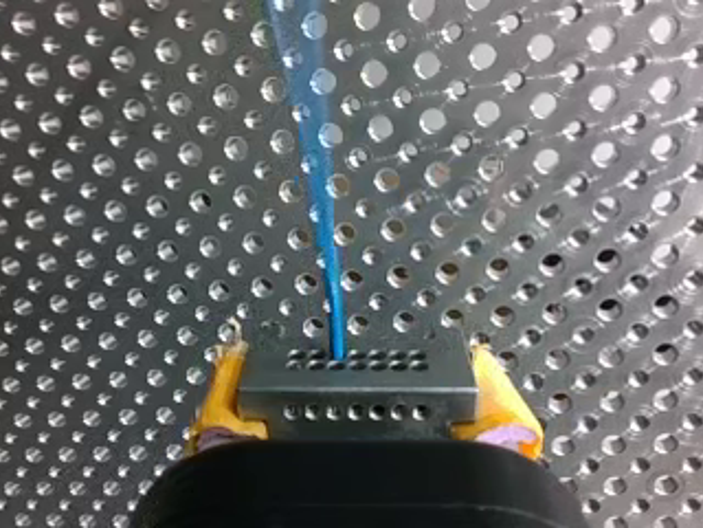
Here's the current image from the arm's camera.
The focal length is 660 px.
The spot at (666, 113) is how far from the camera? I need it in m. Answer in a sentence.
I'd estimate 0.236 m.
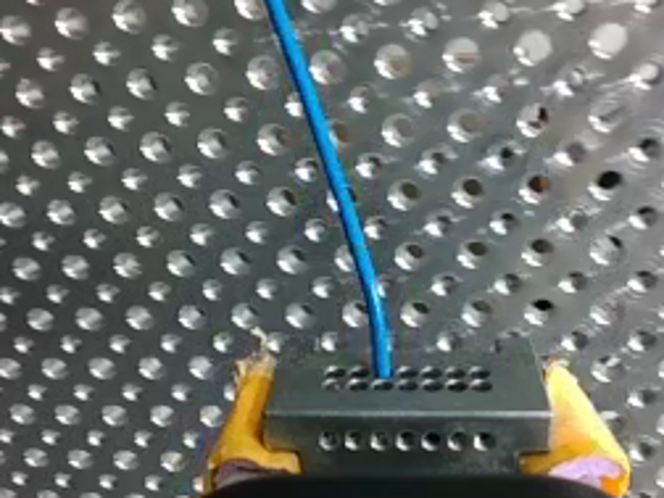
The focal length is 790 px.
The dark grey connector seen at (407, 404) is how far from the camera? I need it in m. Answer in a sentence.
I'd estimate 0.113 m.
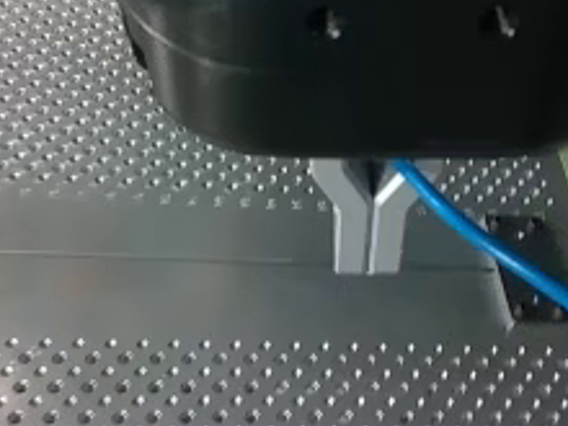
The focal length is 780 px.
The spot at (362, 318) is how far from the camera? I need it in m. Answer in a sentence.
I'd estimate 0.546 m.
